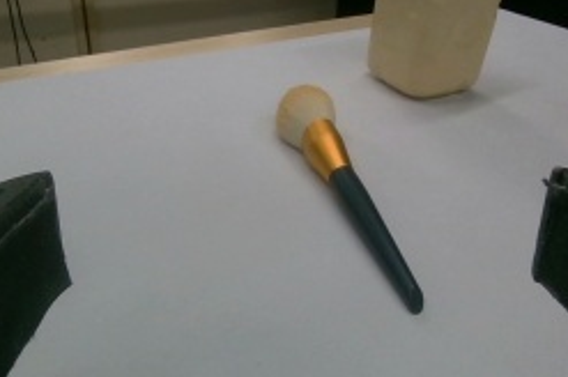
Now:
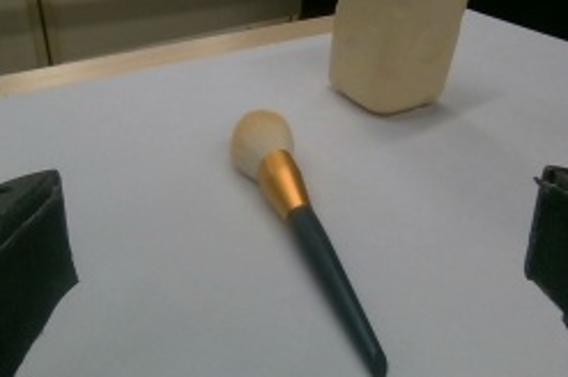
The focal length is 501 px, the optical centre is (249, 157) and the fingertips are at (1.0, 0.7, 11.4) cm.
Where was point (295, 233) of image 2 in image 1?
[337, 192]
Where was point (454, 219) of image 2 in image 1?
[487, 189]
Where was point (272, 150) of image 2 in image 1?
[316, 119]
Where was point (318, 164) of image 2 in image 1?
[357, 138]
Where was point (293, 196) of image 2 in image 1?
[335, 159]
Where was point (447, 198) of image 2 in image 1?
[481, 172]
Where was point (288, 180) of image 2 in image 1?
[331, 145]
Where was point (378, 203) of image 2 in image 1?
[415, 172]
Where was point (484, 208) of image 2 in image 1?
[516, 180]
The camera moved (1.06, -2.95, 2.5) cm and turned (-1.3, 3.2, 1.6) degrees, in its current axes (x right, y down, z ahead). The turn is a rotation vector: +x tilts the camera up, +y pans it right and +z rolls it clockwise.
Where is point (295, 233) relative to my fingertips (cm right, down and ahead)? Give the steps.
Match in image 1: (337, 192)
Lens distortion: small
Without the rotation = (337, 192) rotated by (1.3, -3.2, -1.6) degrees = (309, 178)
Disparity in y = 178 − 233 = -55 px
Pixels from centre = 178 − 157 = 21 px
Depth = (focal length × move down − pixels from centre × move ahead) / disparity = (501 × (-2.95) − 21 × 2.5) / (-55) = (-1477.95 − 52.5) / (-55) = -1530.45 / (-55) = 27.8 cm
Right of the camera = (x − centre x) × depth / focal length = (295 − 249) × 27.8 / 501 = 2.6 cm
Down from the camera = (y − centre y) × depth / focal length = (233 − 157) × 27.8 / 501 = 4.2 cm
Offset = (right, down, depth) − fingertips = (2.6, 4.2, 27.8) − (1.0, 0.7, 11.4) = (1.6, 3.5, 16.4) cm
Would closing now pinch that exact spot? no
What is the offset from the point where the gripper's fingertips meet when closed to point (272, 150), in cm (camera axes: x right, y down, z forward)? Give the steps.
Match in image 1: (316, 119)
Lens distortion: small
Without the rotation = (316, 119) rotated by (1.3, -3.2, -1.6) degrees = (287, 106)
Disparity in y = 106 − 150 = -44 px
Pixels from centre = 106 − 157 = -51 px
Depth = (focal length × move down − pixels from centre × move ahead) / disparity = (501 × (-2.95) − (-51) × 2.5) / (-44) = (-1477.95 − (-127.5)) / (-44) = -1350.45 / (-44) = 30.7 cm
Right of the camera = (x − centre x) × depth / focal length = (272 − 249) × 30.7 / 501 = 1.4 cm
Down from the camera = (y − centre y) × depth / focal length = (150 − 157) × 30.7 / 501 = -0.4 cm
Offset = (right, down, depth) − fingertips = (1.4, -0.4, 30.7) − (1.0, 0.7, 11.4) = (0.4, -1.1, 19.3) cm
Would closing now pinch that exact spot? no
